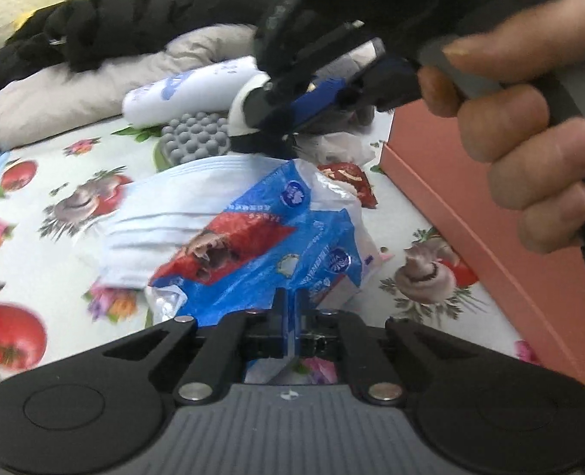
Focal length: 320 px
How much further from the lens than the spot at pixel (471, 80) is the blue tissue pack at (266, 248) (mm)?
97
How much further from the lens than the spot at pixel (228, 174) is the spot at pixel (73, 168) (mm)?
105
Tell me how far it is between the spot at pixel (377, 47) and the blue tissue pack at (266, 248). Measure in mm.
397
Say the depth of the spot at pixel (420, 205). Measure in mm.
322
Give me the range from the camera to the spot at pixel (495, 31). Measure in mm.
70
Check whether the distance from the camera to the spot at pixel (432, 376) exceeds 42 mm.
yes
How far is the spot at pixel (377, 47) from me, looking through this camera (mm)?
415
